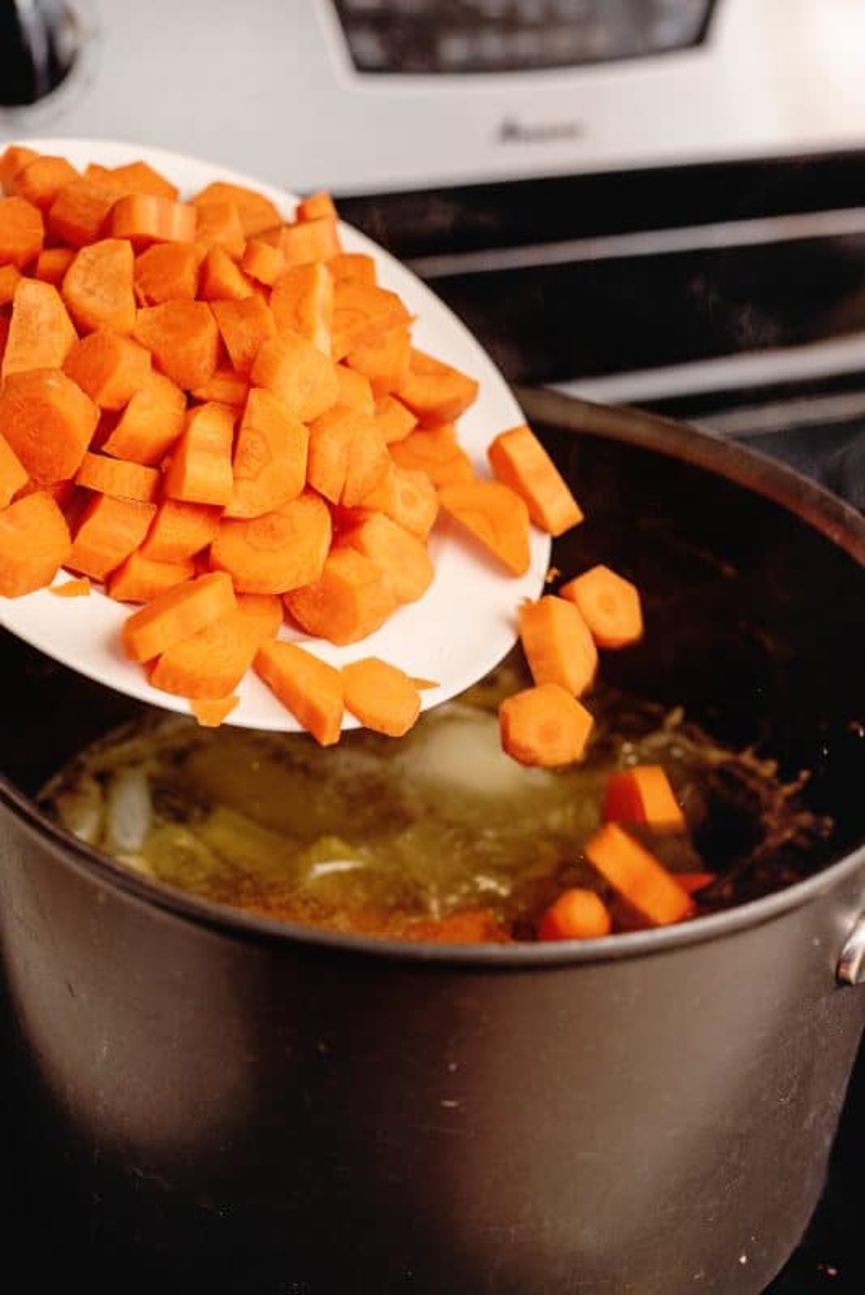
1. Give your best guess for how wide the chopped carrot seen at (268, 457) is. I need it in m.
Approximately 0.017 meters.
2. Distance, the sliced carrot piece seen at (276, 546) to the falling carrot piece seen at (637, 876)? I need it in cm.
Approximately 13.7 centimeters.
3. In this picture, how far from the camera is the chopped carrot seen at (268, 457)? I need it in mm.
Approximately 553 millimeters.
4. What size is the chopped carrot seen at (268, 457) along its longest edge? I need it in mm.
Approximately 29 millimeters.
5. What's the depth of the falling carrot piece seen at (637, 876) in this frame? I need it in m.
Approximately 0.615 meters.
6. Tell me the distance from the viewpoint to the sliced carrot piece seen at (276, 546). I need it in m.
Approximately 0.560 meters.
